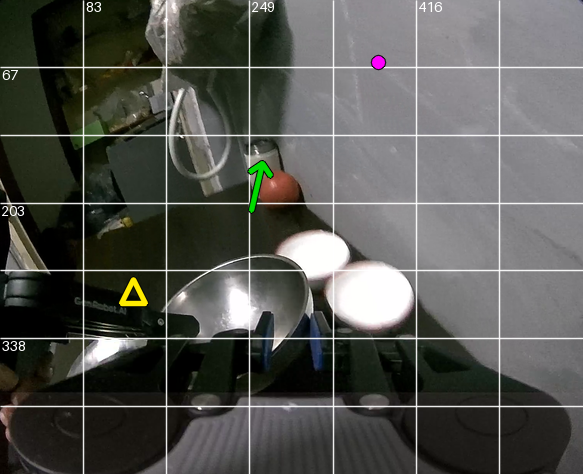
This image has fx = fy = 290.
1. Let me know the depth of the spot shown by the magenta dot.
~22.0 cm
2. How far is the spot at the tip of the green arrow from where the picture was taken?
~54.1 cm
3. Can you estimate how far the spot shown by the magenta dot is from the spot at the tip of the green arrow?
~34.9 cm
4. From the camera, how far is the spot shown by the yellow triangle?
~39.8 cm
